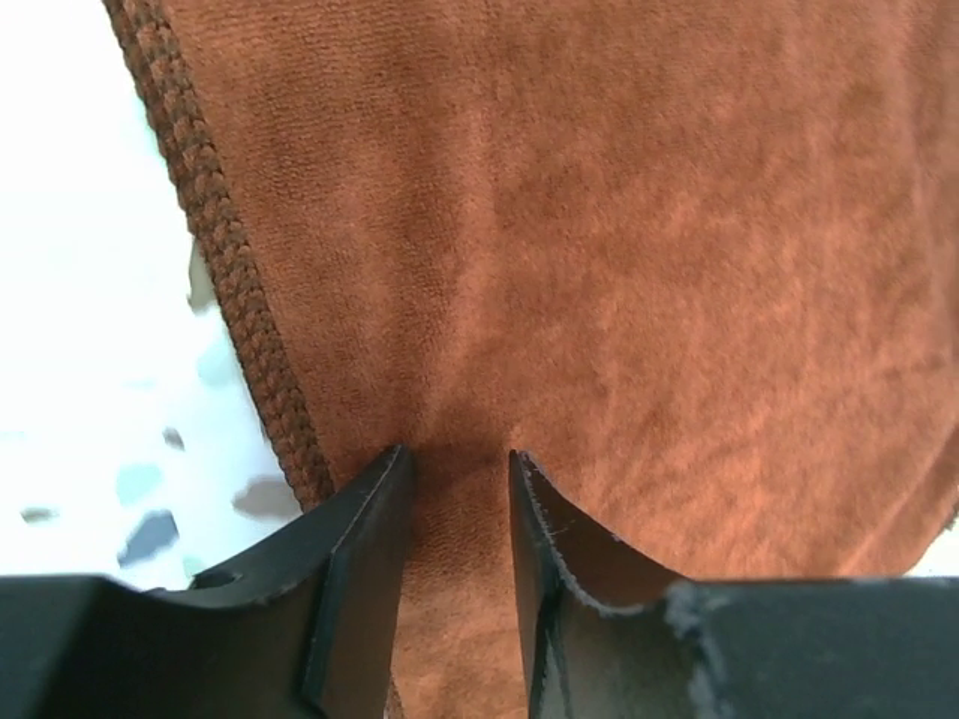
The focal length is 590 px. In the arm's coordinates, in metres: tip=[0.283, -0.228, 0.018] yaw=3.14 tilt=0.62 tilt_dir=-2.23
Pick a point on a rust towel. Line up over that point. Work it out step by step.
Rust towel: at (627, 240)
Going straight down, the gripper lands at: (455, 459)
Offset right in the picture ≈ 0.048 m
Offset up in the picture ≈ 0.052 m
Picture right, in the arm's axes = (cos(yaw), sin(yaw)) = (cos(3.14), sin(3.14)) = (-1.000, 0.002)
Picture up, in the arm's axes = (-sin(yaw), cos(yaw)) = (-0.002, -1.000)
Move = offset right · picture right + offset up · picture up = 0.048 · (-1.000, 0.002) + 0.052 · (-0.002, -1.000) = (-0.048, -0.052) m
Goal = tip + move = (0.283, -0.228) + (-0.048, -0.052) = (0.235, -0.280) m
Distance to move = √((-0.048)² + (-0.052)²) = 0.071 m
Lined up before moving (within 0.02 m)? 0.071 ≥ 0.02, so no
